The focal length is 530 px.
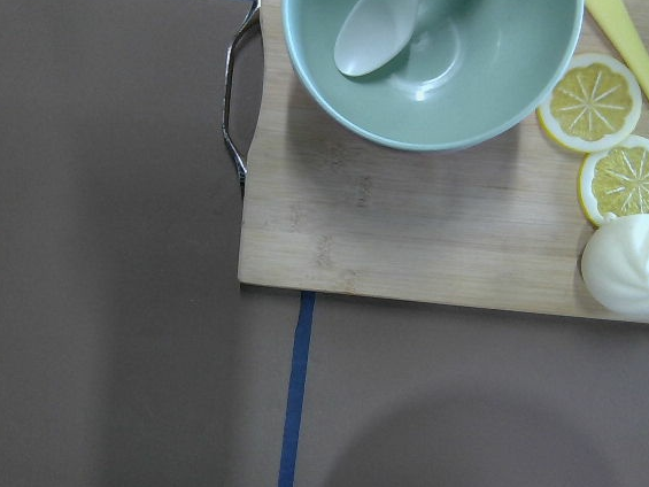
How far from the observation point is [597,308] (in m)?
0.328

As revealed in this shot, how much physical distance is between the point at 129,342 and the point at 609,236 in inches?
11.64

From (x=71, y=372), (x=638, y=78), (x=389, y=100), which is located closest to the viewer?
(x=389, y=100)

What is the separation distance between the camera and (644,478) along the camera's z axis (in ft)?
1.113

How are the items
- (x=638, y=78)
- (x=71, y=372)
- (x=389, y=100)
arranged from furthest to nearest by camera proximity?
(x=71, y=372) > (x=638, y=78) > (x=389, y=100)

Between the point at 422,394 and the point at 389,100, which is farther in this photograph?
the point at 422,394

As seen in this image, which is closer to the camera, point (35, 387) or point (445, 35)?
point (445, 35)

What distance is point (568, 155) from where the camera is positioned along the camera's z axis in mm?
321

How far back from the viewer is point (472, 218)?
32.3cm

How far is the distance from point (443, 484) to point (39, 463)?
0.259m

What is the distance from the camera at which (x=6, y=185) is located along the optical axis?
33.0cm

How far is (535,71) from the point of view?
25.7cm

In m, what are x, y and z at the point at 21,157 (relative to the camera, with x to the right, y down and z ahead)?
(-0.190, -0.054, 0.329)

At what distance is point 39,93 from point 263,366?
8.68 inches

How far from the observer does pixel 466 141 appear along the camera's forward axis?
245 mm

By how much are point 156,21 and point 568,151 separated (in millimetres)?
263

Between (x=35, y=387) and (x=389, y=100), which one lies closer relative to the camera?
(x=389, y=100)

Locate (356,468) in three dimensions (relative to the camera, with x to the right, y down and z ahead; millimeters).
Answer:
(20, 142, 340)

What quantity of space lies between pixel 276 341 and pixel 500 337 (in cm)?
14.0

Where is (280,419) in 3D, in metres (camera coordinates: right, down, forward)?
(-0.028, 0.111, 0.338)

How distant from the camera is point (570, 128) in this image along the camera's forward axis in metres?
0.318

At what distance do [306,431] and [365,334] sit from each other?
0.072 metres

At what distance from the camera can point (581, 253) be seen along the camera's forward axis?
32.5 cm
